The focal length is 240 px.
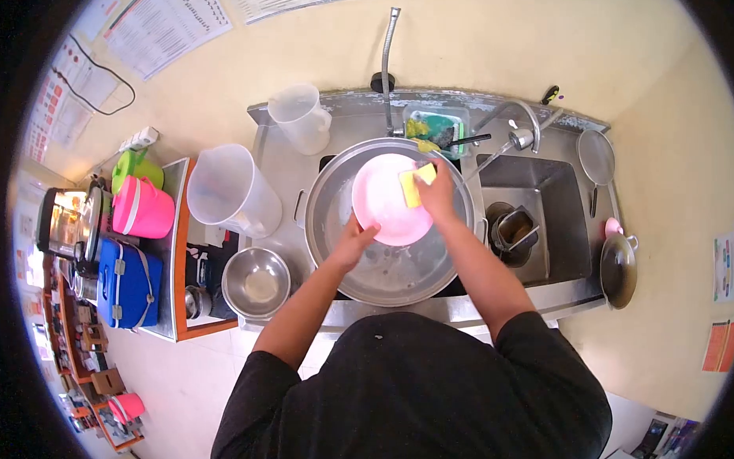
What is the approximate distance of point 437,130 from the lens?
0.737 m

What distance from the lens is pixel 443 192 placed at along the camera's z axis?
47.9 cm

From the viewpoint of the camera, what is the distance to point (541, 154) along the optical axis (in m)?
0.729

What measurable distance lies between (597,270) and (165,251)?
5.689 feet

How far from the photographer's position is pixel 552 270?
2.808 ft

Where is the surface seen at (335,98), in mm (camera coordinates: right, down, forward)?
(-107, -415, 690)

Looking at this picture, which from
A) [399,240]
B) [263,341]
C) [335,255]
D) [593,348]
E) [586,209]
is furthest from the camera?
[593,348]

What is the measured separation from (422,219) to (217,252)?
1583mm

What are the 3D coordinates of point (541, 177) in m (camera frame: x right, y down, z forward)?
(0.824, -0.250, 0.921)

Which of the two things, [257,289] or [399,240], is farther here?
[257,289]

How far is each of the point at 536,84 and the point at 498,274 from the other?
0.717m

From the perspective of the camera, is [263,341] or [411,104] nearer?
[263,341]

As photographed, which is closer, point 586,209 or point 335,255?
point 335,255

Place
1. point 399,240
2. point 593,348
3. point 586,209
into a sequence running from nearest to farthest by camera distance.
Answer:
point 399,240, point 586,209, point 593,348

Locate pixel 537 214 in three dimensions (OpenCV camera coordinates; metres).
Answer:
(0.813, -0.074, 0.956)

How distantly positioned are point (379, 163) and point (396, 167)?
0.041 m

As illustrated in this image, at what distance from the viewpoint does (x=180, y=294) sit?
0.770m

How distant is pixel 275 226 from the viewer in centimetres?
70.7

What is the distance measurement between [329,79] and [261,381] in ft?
2.630

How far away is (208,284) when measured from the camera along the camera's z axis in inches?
55.38

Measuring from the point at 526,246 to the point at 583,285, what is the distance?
0.300 meters

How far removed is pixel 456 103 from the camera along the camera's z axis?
69.0 cm

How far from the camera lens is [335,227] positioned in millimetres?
830
